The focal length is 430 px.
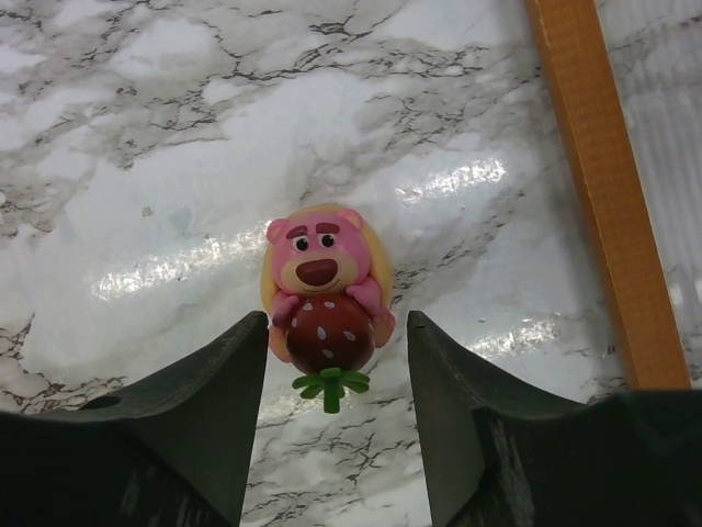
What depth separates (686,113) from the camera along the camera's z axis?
0.583 feet

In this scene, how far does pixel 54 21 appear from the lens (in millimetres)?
176

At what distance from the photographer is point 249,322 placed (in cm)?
13.1

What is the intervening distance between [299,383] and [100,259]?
4.50 inches

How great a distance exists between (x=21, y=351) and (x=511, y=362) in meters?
0.223

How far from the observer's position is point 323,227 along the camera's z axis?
0.152 m

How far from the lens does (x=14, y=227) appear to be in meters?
0.187

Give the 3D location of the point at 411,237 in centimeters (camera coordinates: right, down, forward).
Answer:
(2.5, -1.2, 18.6)

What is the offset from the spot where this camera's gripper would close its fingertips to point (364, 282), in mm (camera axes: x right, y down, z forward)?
(10, -14, 7)

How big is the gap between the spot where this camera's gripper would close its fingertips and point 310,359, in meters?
0.016

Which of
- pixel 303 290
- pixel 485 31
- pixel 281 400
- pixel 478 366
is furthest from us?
pixel 281 400

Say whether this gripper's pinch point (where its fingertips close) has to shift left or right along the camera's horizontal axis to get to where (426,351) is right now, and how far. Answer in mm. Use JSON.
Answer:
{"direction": "right", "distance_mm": 24}

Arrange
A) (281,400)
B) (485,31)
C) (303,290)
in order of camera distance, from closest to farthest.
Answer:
(303,290) < (485,31) < (281,400)

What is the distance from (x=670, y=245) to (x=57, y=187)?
0.267 meters

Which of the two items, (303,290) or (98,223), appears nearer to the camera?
(303,290)

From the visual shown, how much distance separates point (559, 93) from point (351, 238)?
94 millimetres

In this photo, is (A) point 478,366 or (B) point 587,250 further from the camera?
(B) point 587,250

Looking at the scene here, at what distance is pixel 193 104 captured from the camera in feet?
0.591

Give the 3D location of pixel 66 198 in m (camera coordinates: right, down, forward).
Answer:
(-0.125, -0.029, 0.186)

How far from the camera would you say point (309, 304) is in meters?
0.146

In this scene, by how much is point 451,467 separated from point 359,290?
0.259 feet

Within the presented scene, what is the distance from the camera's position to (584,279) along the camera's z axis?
18.8cm

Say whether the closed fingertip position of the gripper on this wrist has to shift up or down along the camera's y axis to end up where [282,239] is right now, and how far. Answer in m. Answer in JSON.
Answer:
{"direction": "up", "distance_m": 0.029}

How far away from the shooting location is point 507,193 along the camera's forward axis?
183 mm

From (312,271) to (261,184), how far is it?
0.057 metres

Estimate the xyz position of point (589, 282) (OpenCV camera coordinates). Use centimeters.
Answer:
(10.3, 0.7, 18.8)
